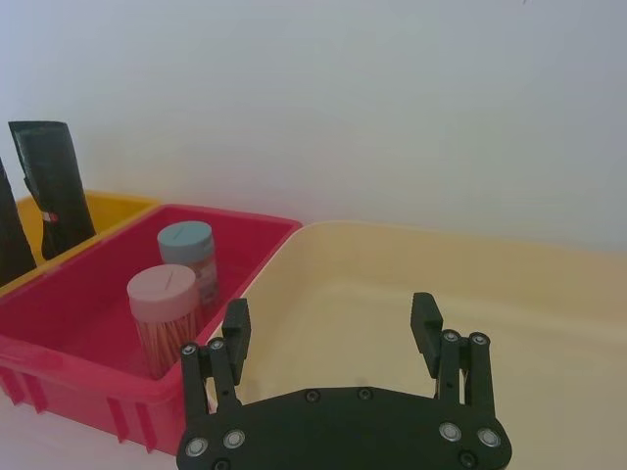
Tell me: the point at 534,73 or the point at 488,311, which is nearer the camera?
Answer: point at 534,73
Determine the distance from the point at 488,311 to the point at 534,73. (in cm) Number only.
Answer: 22.1
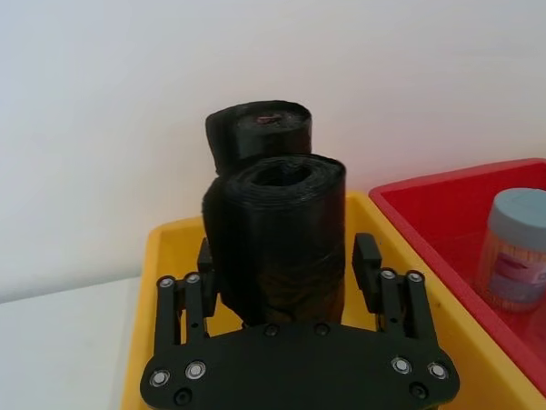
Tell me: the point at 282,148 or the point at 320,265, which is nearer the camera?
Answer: point at 320,265
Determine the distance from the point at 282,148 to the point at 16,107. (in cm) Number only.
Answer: 20.0
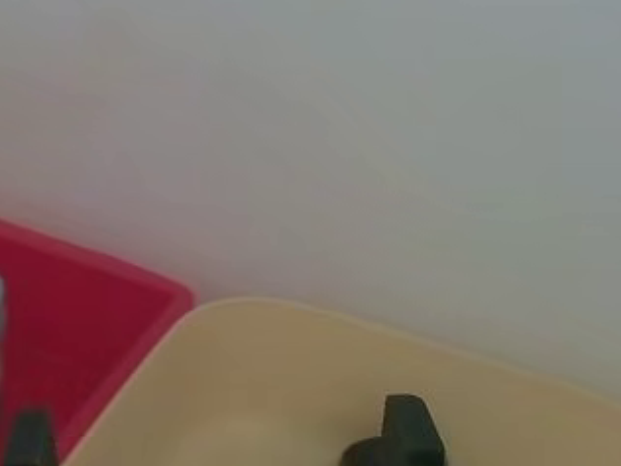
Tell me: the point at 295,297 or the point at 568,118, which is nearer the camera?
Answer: point at 568,118
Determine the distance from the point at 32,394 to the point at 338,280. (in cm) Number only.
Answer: 16.8
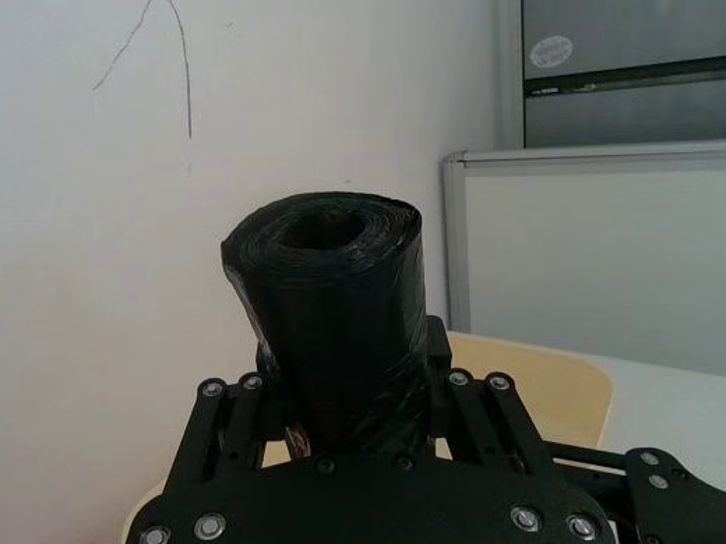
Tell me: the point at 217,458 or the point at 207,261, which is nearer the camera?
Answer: point at 217,458
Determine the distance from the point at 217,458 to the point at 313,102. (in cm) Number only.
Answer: 42.9
